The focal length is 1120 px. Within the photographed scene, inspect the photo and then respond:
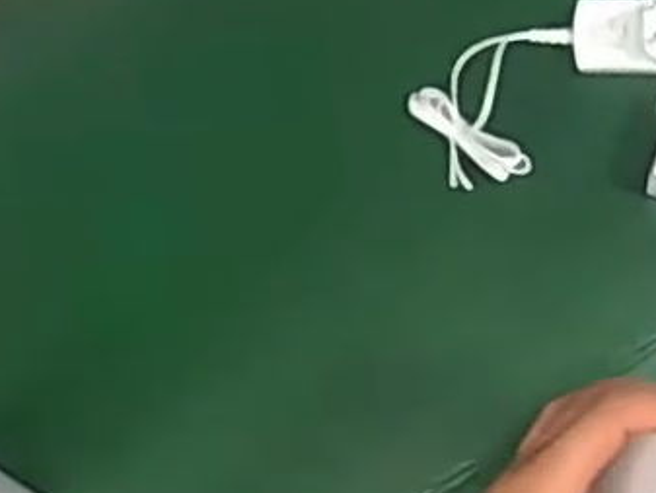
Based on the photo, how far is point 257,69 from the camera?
0.82 m

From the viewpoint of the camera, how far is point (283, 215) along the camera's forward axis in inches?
32.17

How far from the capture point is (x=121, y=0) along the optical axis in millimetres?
808

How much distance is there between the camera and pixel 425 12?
84.1 cm

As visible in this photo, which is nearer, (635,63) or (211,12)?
(635,63)

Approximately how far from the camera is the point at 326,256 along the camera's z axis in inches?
32.16

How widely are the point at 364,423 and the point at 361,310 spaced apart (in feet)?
0.26

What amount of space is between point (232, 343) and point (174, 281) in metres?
0.06

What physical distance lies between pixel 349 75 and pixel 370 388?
228 millimetres

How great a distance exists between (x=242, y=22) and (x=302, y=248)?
0.16m

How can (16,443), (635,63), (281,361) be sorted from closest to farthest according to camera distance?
(635,63), (16,443), (281,361)

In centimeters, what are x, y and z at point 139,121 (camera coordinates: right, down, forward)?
(-12.2, -8.3, 80.7)

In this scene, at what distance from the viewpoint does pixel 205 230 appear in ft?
2.64

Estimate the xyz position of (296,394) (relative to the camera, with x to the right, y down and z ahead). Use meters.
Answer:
(-0.020, 0.104, 0.810)

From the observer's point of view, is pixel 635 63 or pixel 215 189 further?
pixel 215 189

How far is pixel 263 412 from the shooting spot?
0.81m

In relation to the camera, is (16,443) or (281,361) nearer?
(16,443)

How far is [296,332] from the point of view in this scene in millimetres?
814

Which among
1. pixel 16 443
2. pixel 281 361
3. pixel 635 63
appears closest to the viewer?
pixel 635 63

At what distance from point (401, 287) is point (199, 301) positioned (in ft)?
0.45

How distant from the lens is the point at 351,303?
0.81 meters

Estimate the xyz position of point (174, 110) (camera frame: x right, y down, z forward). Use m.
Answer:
(-0.099, -0.091, 0.806)
